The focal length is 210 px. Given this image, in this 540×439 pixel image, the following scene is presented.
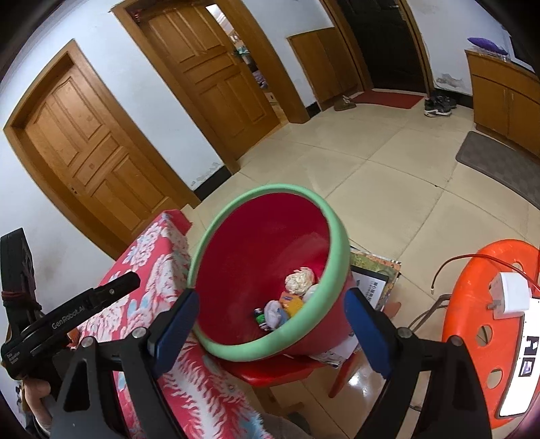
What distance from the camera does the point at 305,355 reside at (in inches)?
12.97

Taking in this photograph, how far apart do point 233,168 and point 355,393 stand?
175.0cm

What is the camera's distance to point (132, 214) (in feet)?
5.309

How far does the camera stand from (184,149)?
1435 mm

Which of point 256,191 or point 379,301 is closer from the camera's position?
point 256,191

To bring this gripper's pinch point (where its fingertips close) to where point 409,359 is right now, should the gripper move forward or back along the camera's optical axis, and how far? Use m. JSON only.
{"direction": "back", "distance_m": 0.075}

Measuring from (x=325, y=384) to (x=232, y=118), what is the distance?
209.3 cm

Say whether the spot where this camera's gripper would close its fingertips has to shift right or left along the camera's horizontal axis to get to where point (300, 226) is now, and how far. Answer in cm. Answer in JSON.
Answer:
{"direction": "right", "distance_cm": 4.9}

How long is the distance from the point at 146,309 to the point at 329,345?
305 millimetres

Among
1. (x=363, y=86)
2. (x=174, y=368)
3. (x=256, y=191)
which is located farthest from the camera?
(x=363, y=86)

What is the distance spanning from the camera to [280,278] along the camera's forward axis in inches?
18.25

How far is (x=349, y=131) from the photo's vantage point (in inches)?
53.91

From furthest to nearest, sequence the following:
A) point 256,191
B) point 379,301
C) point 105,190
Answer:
point 105,190
point 379,301
point 256,191

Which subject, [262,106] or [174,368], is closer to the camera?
[174,368]

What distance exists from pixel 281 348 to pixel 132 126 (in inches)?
65.85

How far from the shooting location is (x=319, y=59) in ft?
4.873

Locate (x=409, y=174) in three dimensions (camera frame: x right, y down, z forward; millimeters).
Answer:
(706, -307, 853)

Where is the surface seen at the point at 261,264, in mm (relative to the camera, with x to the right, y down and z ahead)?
(-18, 60, 418)

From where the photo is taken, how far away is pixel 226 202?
59.07 inches

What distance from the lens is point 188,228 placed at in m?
0.516

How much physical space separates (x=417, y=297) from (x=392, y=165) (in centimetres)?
73.7

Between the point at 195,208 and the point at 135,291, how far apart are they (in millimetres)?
1485

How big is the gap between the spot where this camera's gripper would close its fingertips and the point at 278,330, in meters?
0.062

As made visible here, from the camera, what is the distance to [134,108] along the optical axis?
106.9cm

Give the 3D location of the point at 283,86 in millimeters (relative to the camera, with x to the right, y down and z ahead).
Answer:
(123, -1394, 1596)

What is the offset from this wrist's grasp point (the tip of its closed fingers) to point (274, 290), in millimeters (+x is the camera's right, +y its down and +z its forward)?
(8, 91, 329)

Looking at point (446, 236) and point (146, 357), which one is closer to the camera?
point (146, 357)
